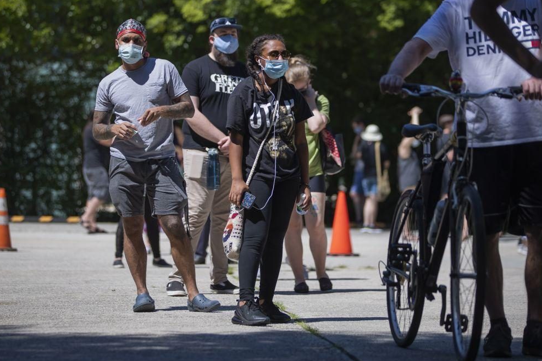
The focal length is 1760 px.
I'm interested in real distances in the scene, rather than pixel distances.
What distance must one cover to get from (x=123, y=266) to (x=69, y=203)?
21765mm

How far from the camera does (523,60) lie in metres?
8.66

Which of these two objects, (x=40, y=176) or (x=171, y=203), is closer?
(x=171, y=203)

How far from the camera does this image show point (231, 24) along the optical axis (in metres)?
14.5

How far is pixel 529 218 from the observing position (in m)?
9.23

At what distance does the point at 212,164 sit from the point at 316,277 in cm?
268

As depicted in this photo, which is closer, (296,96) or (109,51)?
(296,96)

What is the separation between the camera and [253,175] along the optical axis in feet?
36.3

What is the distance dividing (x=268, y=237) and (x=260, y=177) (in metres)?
0.44

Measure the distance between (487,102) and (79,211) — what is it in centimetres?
3165

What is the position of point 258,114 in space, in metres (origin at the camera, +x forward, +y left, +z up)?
(11.12, 0.08, 0.42)

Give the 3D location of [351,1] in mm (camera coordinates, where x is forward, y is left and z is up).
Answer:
(36000, -1646, 3662)

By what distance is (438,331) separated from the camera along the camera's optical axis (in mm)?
10658

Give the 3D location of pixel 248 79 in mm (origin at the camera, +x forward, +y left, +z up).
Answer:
(11458, 145, 654)

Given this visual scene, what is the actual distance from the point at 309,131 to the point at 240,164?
437 centimetres

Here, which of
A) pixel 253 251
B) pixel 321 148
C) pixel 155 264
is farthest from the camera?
pixel 155 264

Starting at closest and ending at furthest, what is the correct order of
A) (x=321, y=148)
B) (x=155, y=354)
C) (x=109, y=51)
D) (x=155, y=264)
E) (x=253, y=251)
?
1. (x=155, y=354)
2. (x=253, y=251)
3. (x=321, y=148)
4. (x=155, y=264)
5. (x=109, y=51)

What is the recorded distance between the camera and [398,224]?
1007 centimetres

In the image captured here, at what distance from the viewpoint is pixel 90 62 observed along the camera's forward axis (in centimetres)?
4090

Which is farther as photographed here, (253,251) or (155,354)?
(253,251)

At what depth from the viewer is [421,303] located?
903cm

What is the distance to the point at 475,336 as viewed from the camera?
8072 millimetres

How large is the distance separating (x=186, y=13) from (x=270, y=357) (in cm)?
2741
